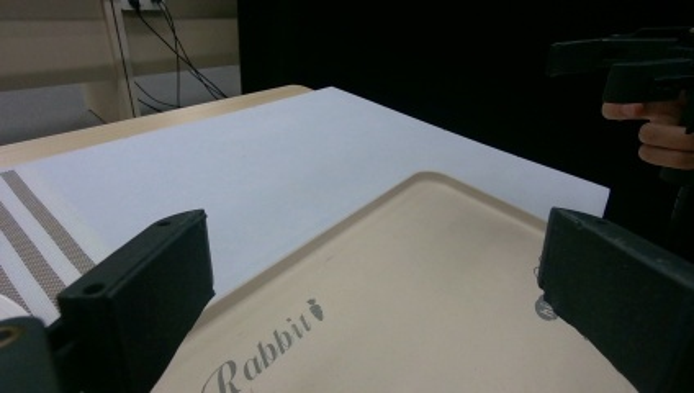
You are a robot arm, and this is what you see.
Input: In this picture, how far from the camera is the tray located at (426, 287) (m)? No need to be exact.
Output: 0.29
Input: Is the distance from the camera to point (94, 198) smaller than the distance from the camera to point (367, 90)? Write 1 for yes and 0 for no.
Output: 1
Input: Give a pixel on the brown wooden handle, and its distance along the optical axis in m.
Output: Not in view.
Input: How much distance separates the camera from point (208, 311) (m)? No need to be exact.
Output: 0.24
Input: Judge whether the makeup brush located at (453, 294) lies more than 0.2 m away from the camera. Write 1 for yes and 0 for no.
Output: No makeup brush visible.
